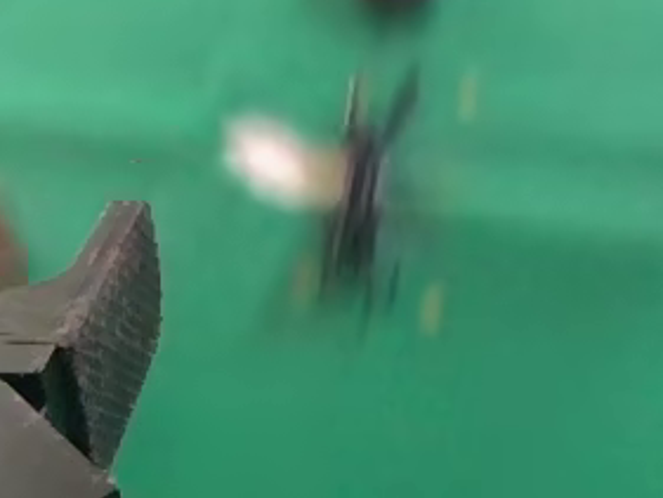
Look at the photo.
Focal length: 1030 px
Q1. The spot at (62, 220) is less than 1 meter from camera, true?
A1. Yes

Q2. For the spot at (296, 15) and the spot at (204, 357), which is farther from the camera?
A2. The spot at (296, 15)

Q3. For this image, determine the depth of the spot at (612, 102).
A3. 0.572 meters

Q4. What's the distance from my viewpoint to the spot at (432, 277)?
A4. 0.515 meters

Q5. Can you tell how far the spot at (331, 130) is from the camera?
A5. 0.582 meters

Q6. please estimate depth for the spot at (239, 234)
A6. 0.546 meters

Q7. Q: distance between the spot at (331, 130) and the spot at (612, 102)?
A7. 0.161 meters

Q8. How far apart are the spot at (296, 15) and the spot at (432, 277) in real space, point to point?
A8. 0.218 meters

